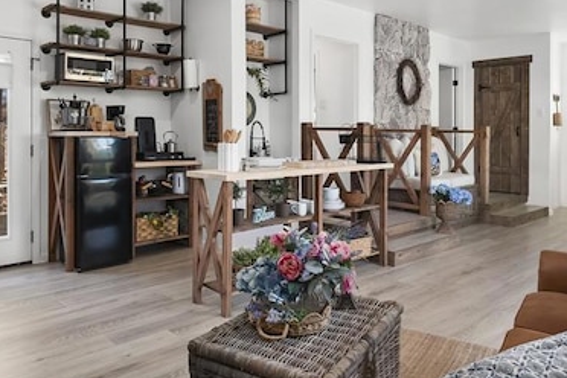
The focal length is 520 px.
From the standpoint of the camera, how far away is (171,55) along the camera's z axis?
5288mm

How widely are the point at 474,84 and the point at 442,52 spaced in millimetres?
910

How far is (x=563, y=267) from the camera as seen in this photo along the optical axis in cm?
236

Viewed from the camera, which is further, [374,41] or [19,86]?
[374,41]

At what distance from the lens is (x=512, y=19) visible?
6.47m

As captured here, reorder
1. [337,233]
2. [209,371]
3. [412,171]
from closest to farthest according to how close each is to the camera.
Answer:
[209,371] → [337,233] → [412,171]

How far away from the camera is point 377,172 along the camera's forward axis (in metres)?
4.78

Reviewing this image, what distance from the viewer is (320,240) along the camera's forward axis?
6.27ft

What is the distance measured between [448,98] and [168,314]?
654 cm

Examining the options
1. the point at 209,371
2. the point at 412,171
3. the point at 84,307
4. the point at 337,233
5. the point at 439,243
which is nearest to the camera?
the point at 209,371

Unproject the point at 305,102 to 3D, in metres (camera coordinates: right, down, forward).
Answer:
(0.24, -0.94, 5.55)

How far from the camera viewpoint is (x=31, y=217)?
4843 mm

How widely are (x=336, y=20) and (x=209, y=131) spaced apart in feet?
6.71

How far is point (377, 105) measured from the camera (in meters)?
6.41

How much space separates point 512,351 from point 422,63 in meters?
6.22

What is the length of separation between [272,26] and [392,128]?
2160mm

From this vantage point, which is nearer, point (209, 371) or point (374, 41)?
point (209, 371)

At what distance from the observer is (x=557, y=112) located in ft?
25.8

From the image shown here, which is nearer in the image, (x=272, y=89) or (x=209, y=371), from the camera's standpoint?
(x=209, y=371)

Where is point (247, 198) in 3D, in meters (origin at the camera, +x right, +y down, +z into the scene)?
(-0.33, 0.08, 4.87)

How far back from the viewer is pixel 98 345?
305cm

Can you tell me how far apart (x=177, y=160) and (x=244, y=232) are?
64.4 inches

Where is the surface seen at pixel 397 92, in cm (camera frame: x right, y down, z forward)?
(152, -130, 676)
